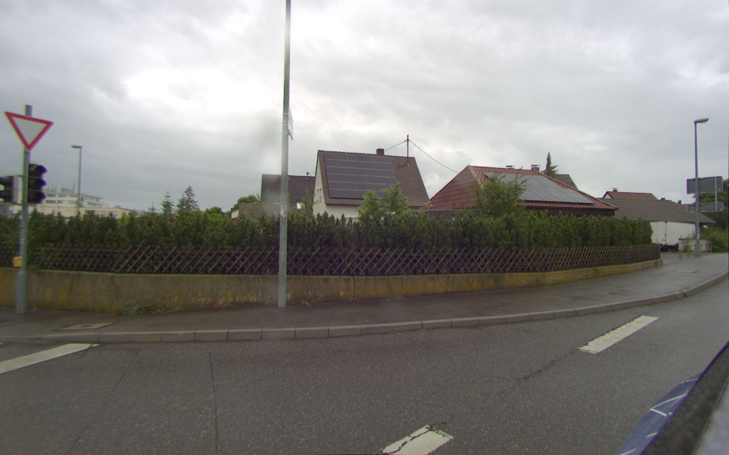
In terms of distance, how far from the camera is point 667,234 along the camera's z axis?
99.3 ft

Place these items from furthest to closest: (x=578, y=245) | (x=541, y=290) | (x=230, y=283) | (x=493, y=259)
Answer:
(x=578, y=245), (x=493, y=259), (x=541, y=290), (x=230, y=283)

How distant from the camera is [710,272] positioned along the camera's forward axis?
38.4 ft

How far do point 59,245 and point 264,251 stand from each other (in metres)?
5.09

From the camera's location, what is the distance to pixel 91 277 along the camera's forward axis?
7.94 meters

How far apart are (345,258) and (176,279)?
11.5ft

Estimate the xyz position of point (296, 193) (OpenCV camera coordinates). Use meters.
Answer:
(-8.66, -3.90, 51.66)

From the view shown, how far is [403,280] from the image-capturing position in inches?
319

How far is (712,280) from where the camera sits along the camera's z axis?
1014cm

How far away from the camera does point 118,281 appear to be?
776 cm

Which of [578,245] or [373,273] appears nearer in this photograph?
[373,273]

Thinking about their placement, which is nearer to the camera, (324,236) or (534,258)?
(324,236)

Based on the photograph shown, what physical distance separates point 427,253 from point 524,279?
2.66 meters

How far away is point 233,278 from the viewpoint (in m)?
7.76

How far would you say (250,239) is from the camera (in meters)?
8.01

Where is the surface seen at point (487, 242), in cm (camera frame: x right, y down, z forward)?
(302, 43, 891)

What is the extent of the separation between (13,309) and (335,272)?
7.22 meters

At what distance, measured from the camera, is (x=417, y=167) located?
35.3 metres

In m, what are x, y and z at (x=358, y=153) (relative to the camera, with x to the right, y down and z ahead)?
(-0.14, -6.09, 34.35)

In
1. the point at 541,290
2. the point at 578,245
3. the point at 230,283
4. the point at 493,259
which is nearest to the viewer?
the point at 230,283

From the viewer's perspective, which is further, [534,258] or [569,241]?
[569,241]

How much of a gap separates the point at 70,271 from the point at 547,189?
20283mm

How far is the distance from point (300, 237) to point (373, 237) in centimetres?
158
